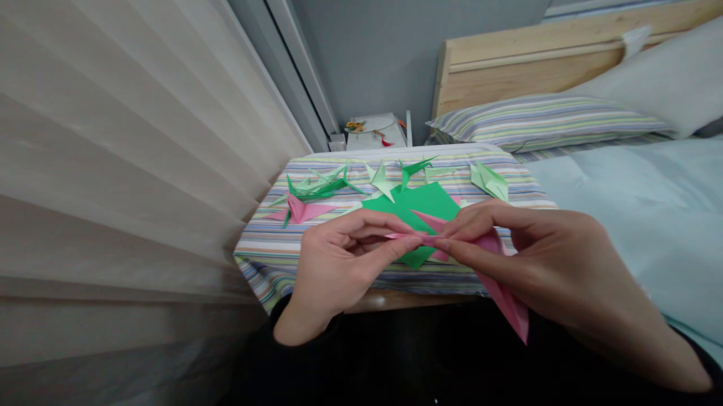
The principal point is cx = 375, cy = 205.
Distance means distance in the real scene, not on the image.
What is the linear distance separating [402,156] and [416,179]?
0.106 meters

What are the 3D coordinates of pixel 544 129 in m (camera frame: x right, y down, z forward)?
(0.565, -0.336, 0.600)

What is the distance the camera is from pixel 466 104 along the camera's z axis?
2.795 feet

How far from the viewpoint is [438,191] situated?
311 millimetres

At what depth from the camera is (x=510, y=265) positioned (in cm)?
10.9

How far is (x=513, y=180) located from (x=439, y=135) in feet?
2.501

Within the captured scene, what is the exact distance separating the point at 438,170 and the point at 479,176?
7.1 centimetres

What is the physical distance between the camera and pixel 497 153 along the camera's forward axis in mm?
375

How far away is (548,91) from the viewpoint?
2.778ft

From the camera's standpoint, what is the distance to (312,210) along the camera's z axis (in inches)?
12.34

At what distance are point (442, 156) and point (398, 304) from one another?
46.6cm

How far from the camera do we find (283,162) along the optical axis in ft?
1.524

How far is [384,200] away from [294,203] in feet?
0.494

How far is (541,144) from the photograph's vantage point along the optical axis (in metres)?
0.633

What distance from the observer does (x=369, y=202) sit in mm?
313

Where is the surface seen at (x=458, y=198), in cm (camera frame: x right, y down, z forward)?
(14.0, -1.6, 30.3)

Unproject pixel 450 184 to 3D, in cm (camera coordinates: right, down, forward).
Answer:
(13.9, -5.0, 33.2)

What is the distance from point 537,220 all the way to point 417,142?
127.2 centimetres
